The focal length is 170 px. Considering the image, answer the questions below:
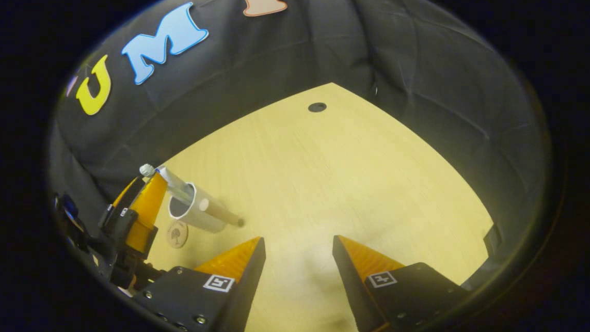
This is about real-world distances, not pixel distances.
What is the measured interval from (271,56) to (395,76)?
459mm

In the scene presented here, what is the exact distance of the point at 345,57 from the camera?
525mm

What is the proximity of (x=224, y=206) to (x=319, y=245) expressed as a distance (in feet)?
0.730

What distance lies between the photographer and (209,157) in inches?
18.14

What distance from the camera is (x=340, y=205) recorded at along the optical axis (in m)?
0.268

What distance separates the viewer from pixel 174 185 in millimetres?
215

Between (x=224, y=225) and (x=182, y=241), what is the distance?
143 mm

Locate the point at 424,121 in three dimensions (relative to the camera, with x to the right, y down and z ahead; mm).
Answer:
(429, -173, 408)

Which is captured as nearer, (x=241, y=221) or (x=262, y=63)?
(x=241, y=221)

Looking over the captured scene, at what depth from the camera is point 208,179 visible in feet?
1.307

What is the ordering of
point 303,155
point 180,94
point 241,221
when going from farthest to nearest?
point 180,94
point 303,155
point 241,221

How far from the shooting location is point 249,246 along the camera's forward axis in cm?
12.2

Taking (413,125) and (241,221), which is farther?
(413,125)

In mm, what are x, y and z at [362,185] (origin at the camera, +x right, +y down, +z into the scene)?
(122, 40, 279)

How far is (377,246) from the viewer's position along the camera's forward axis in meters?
0.203

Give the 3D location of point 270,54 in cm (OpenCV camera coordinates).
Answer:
(-9.3, -46.8, 47.9)

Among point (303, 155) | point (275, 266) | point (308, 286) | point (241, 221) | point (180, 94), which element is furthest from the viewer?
point (180, 94)

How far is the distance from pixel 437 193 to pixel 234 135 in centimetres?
56.8

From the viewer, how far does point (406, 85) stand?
15.93 inches

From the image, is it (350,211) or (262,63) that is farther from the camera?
(262,63)

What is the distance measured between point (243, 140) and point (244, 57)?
1.172 ft

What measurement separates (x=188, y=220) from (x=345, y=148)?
0.349 meters

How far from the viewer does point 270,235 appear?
26.6cm
